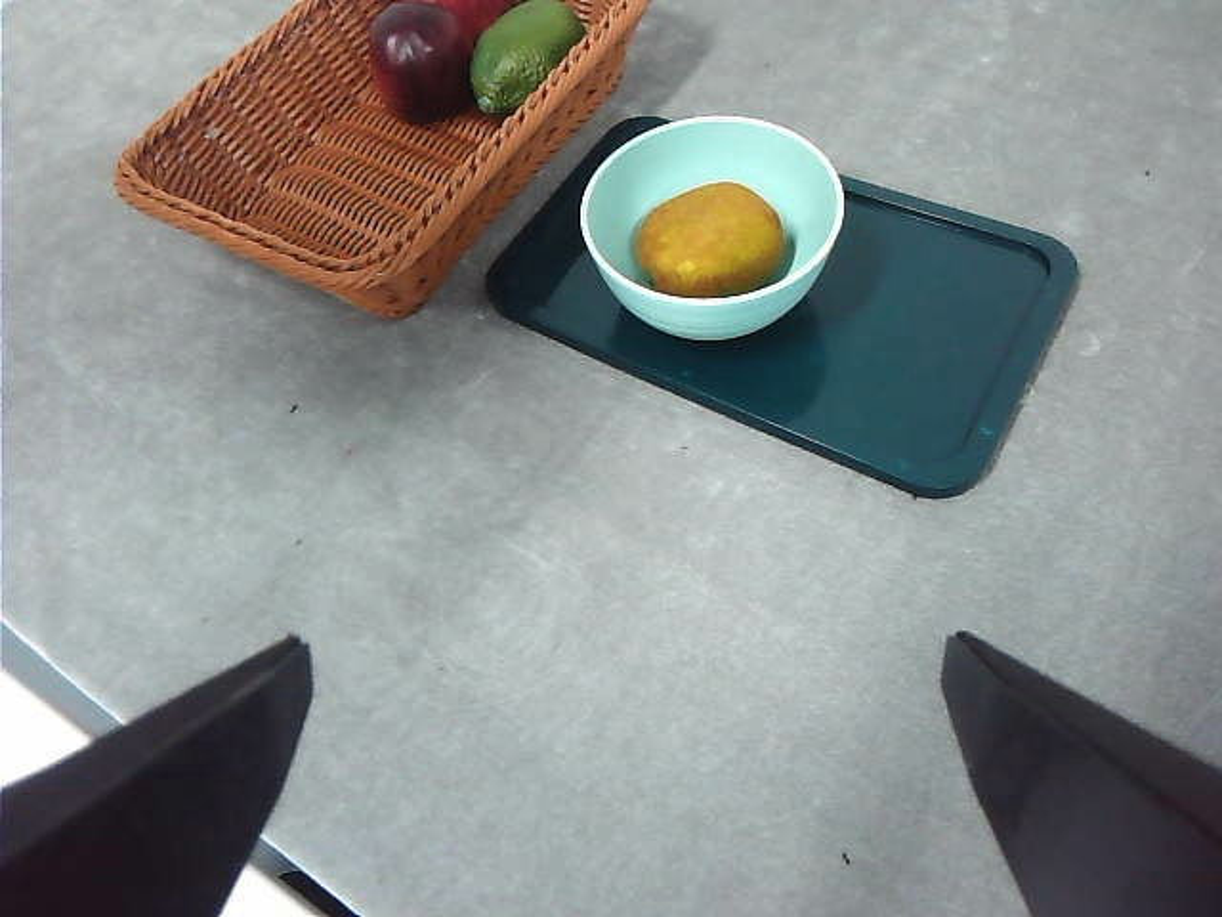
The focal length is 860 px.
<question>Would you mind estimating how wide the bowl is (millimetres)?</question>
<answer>116</answer>
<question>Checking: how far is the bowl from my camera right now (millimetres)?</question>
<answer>430</answer>
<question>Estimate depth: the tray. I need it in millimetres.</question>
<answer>403</answer>
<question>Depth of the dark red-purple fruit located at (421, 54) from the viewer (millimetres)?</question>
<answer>476</answer>
